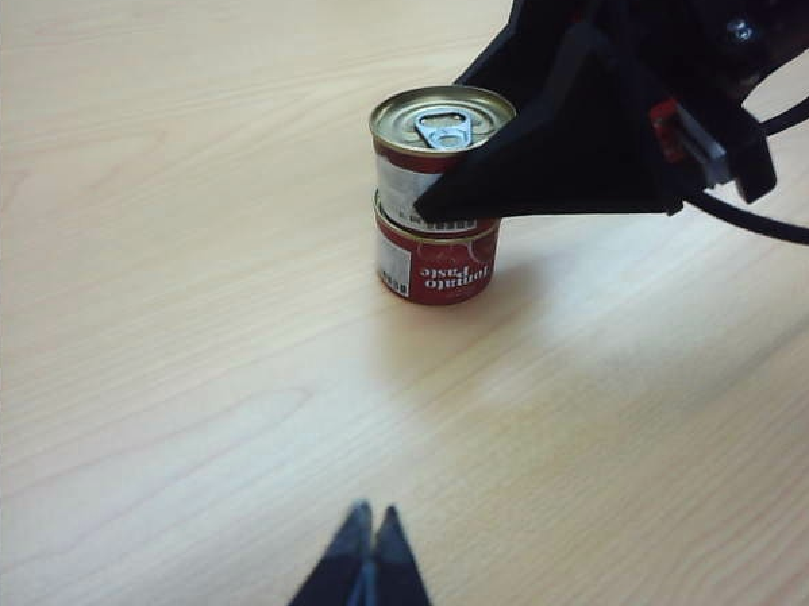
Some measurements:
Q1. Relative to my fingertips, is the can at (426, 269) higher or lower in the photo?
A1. higher

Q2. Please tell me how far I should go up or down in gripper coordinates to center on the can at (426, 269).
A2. down by 3.4 centimeters

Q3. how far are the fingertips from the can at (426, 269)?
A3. ~15.5 centimeters

